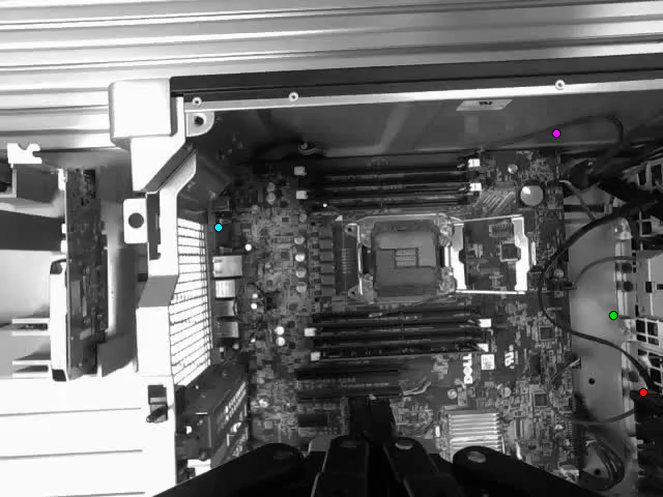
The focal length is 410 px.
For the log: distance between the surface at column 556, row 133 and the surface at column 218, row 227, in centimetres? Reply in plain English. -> As the crow flies, the surface at column 556, row 133 to the surface at column 218, row 227 is 27.8 cm.
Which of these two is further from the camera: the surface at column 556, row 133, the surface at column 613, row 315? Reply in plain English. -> Measured from the camera, the farther of the surface at column 556, row 133 and the surface at column 613, row 315 is the surface at column 613, row 315.
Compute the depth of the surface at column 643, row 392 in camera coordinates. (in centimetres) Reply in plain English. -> The z-distance from the camera to the surface at column 643, row 392 is 34.2 cm.
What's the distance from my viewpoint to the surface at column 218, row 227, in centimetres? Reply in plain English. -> The photo places the surface at column 218, row 227 at a depth of 35.0 cm.
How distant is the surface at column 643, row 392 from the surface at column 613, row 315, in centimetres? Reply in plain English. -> Going straight from the surface at column 613, row 315 to the surface at column 643, row 392 covers 6.7 cm.
